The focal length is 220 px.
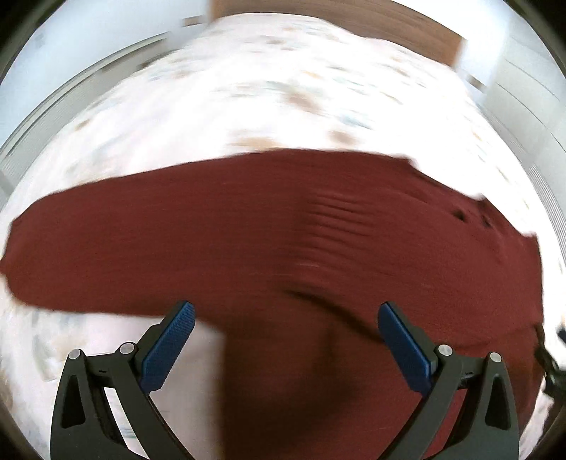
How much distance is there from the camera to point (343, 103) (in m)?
0.34

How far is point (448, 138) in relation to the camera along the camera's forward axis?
34.8 centimetres

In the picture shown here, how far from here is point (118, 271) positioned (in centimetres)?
14.8

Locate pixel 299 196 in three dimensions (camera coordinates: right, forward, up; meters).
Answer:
(0.014, 0.193, 0.037)

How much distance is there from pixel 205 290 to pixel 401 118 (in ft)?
1.50

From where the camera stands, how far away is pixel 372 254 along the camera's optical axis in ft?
0.56

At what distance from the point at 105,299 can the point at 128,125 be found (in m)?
0.30

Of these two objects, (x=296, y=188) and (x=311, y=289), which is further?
(x=296, y=188)

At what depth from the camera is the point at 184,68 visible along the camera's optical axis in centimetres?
44.3

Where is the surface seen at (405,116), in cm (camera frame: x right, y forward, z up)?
(25.9, 35.8, 25.7)

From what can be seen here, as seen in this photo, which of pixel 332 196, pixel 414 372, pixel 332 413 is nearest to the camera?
pixel 414 372

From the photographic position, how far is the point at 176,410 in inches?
4.12

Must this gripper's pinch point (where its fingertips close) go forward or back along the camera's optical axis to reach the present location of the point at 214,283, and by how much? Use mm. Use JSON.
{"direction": "forward", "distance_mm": 24}

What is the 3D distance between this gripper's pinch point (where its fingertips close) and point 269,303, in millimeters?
25

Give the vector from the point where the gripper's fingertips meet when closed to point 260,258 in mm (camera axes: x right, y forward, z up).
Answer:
(-18, 35, 19)

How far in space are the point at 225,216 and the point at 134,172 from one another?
0.15m

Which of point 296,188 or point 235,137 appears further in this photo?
point 235,137

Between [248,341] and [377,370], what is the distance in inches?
3.81

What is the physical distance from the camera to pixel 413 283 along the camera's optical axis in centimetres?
16.2

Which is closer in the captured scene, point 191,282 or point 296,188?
point 191,282

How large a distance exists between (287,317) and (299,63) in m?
0.65

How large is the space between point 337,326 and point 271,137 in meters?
0.23

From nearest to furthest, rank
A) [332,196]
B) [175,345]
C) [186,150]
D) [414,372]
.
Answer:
1. [414,372]
2. [175,345]
3. [332,196]
4. [186,150]

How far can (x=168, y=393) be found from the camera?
0.364 ft

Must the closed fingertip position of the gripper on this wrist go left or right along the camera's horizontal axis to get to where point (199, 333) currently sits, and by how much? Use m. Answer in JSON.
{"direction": "left", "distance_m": 0.060}

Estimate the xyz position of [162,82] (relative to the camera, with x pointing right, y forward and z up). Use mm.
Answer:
(-304, 380, 389)

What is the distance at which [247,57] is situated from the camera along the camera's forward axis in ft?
1.62
